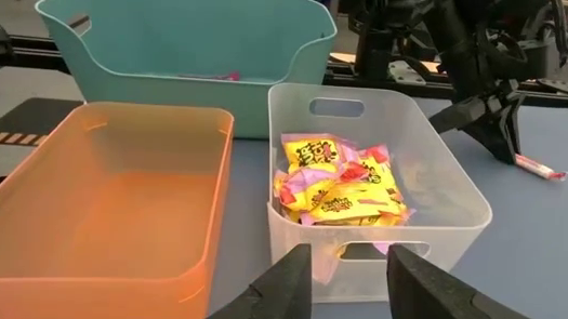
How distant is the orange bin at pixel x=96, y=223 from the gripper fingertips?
around 25.3 centimetres
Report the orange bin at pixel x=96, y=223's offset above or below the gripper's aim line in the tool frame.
down by 6.2 centimetres
